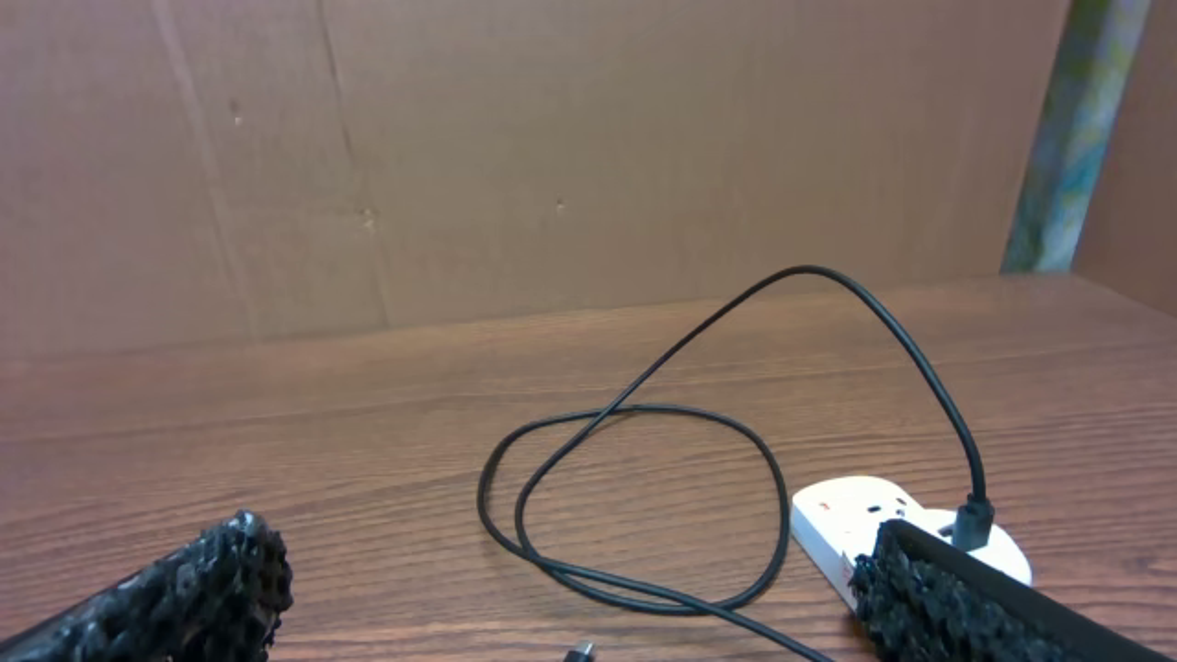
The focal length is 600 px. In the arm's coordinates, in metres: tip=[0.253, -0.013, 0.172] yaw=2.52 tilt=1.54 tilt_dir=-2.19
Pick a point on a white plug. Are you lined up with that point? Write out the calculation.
White plug: at (843, 506)
Where the gripper would land if lowered vertically: below the image
Error right in the image: about 0.128 m
Error up in the image: about 0.173 m
Image right, in the arm's axes = (cos(yaw), sin(yaw)) = (cos(2.52), sin(2.52)) = (-0.813, 0.582)
Image up, in the arm's axes = (-sin(yaw), cos(yaw)) = (-0.582, -0.813)
Move = error right * image right + error up * image up = 0.128 * (-0.813, 0.582) + 0.173 * (-0.582, -0.813) = (-0.205, -0.066) m
Goal = tip + move = (0.253, -0.013) + (-0.205, -0.066) = (0.048, -0.079) m
Distance to move = sqrt((-0.205)^2 + (-0.066)^2) = 0.215 m
Lined up (within 0.02 m)? 0.215 >= 0.02, so no
